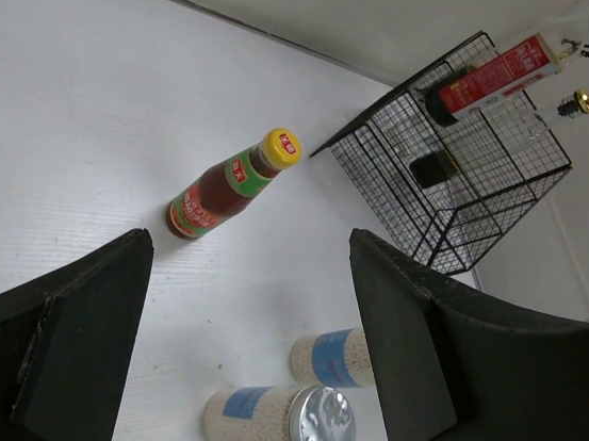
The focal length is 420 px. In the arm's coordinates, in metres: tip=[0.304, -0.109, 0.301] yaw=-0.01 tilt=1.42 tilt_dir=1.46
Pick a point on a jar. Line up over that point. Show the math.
Jar: pixel (316, 413)
Where the gripper would land: (68, 344)
Gap right in the image ≈ 0.159 m
Gap up in the image ≈ -0.054 m
Image right, in the arm's axes = (cos(yaw), sin(yaw)) = (cos(-0.01), sin(-0.01)) = (1.000, -0.010)
Image up, in the arm's axes = (-sin(yaw), cos(yaw)) = (0.010, 1.000)
Move = gap right × image right + gap up × image up = 0.159 × (1.000, -0.010) + (-0.054) × (0.010, 1.000) = (0.158, -0.056) m
New position = tip + move = (0.304, -0.109) + (0.158, -0.056) = (0.462, -0.165) m
Distance to move = √(0.158² + (-0.056)²) = 0.168 m
Lined up before moving (within 0.02 m)? 0.168 ≥ 0.02, so no
